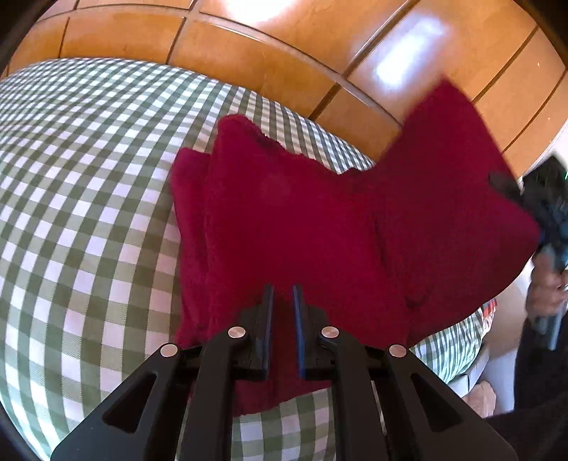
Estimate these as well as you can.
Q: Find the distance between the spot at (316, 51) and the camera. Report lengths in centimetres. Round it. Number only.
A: 36
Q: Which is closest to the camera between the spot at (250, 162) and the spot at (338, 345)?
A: spot at (338, 345)
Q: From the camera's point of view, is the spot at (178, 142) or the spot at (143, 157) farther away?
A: spot at (178, 142)
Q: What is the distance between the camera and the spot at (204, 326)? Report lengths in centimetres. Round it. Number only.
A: 11
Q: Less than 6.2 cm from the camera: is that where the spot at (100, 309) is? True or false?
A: false
